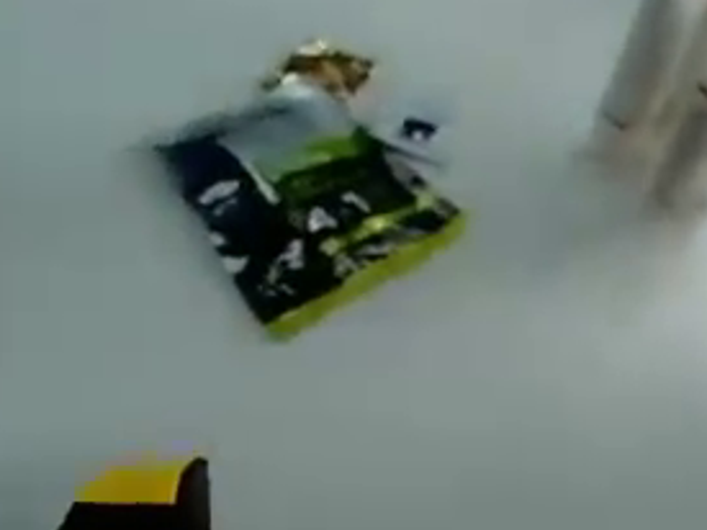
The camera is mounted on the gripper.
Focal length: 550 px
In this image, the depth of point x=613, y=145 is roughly 0.304 metres.
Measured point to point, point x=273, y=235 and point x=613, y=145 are 0.211 metres apart.
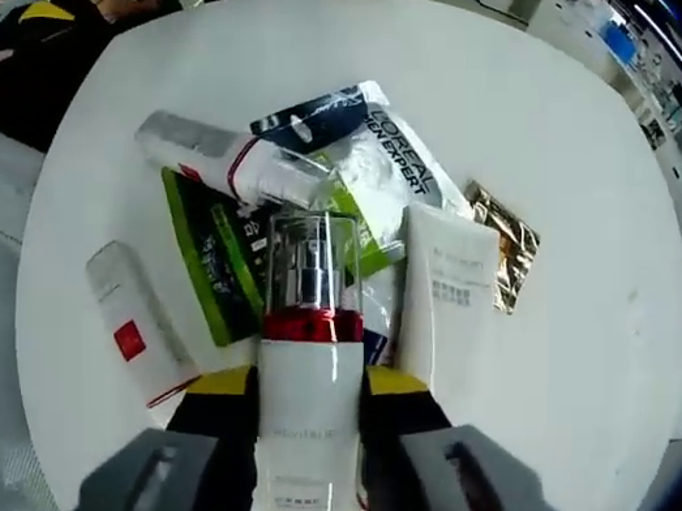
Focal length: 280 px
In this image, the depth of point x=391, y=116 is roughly 0.165 metres.
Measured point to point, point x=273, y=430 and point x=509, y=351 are 0.135 metres apart.
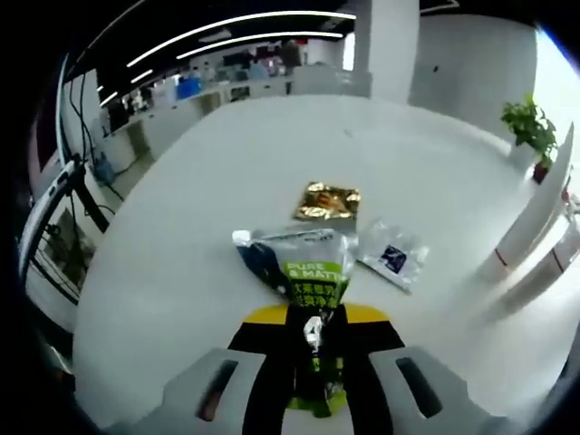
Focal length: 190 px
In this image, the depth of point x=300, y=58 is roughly 2.617 metres.
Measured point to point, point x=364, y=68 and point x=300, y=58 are 1.647 metres apart.
